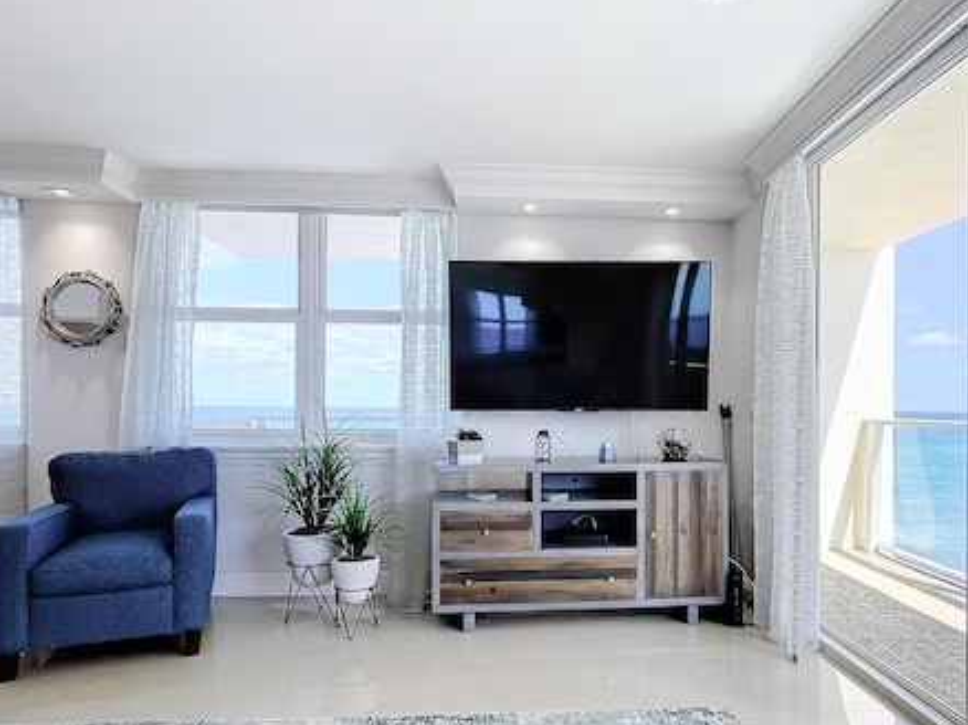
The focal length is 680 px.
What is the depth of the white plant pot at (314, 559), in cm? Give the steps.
Endpoints: (283, 550), (339, 550)
Actual size ≈ 29.0 cm
Size in pixels = 339 - 283 = 56 px
Depth = focal length · actual size / size in pixels = 680 · 29.0 / 56 = 352.1 cm
